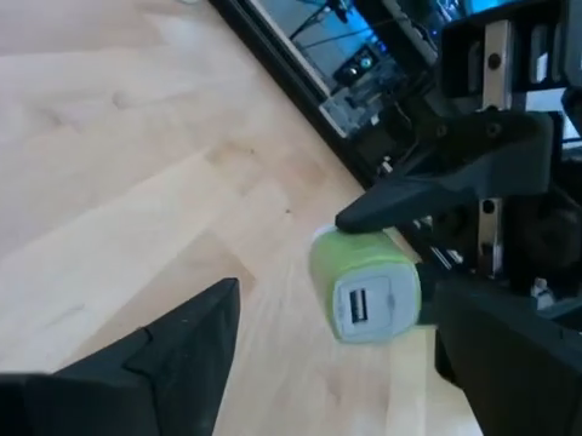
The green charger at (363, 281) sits 0.11 meters from the camera.
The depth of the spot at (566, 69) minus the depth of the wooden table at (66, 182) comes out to -0.05 meters.
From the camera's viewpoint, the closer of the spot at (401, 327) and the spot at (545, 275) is the spot at (401, 327).
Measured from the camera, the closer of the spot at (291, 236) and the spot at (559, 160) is the spot at (559, 160).
